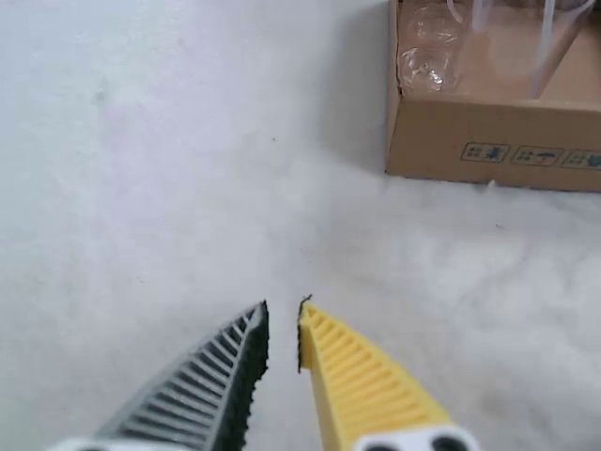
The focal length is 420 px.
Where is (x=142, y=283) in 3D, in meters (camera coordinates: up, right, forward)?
(-0.026, -0.074, 0.198)

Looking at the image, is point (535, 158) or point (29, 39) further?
point (29, 39)

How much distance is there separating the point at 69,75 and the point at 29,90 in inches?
1.01

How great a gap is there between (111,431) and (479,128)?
0.174 m

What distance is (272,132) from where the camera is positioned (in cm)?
24.1

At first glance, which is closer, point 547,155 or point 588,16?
point 547,155

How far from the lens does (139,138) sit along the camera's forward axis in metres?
0.244

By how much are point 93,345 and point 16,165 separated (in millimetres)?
123

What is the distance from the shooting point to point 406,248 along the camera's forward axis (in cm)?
19.7

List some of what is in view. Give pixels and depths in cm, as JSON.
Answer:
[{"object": "box", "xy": [488, 141], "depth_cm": 19.0}]

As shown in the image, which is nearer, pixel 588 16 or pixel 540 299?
pixel 540 299

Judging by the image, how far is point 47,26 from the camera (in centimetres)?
30.2

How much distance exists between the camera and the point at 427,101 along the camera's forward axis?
6.94 inches

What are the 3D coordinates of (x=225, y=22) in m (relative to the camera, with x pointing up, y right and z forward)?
(0.141, -0.052, 0.293)

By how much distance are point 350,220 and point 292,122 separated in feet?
0.241

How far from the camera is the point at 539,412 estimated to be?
160 mm

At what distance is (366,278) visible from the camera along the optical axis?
0.627ft

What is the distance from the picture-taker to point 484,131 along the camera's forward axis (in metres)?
0.185
